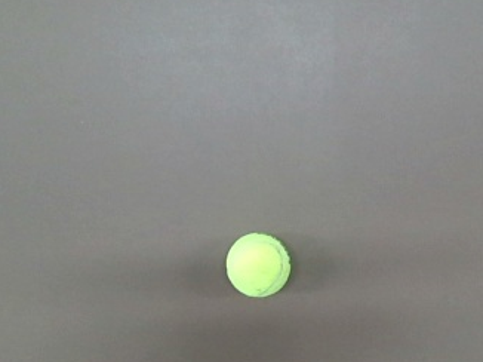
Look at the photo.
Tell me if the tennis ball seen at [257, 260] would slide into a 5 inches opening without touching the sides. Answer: Yes.
